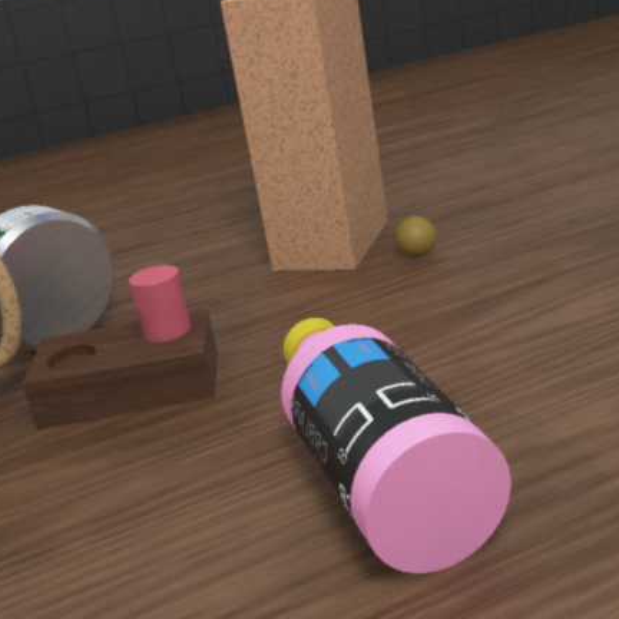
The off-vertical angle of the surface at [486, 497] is 0 deg.
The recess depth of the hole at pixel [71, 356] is 0.6 centimeters.
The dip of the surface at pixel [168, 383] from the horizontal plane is 90 deg.
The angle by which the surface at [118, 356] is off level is 0 deg.
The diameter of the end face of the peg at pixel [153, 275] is 2.6 centimeters.
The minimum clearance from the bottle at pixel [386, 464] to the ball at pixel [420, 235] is 15.6 centimeters.
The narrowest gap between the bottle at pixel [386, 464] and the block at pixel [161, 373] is 4.6 centimeters.
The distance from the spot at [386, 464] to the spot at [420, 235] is 30.3 centimeters.
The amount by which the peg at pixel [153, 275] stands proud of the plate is 3.3 centimeters.
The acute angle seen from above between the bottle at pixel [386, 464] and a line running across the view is 71 deg.
